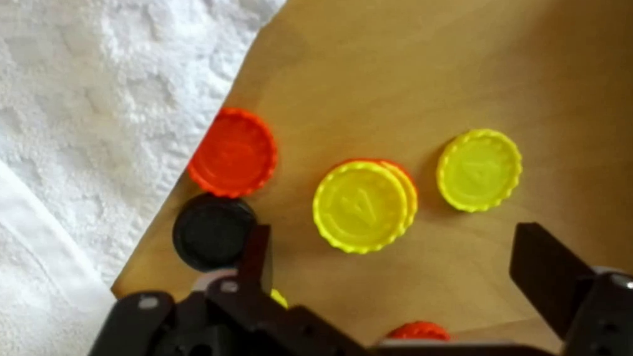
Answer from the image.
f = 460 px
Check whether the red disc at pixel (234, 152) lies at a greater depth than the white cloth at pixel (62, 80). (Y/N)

Y

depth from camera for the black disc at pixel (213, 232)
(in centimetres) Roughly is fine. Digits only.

17

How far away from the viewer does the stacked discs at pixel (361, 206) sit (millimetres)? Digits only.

155

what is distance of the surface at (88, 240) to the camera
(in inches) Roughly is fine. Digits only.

6

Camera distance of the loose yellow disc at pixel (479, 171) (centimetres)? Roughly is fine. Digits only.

17

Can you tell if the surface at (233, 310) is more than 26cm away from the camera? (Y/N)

N

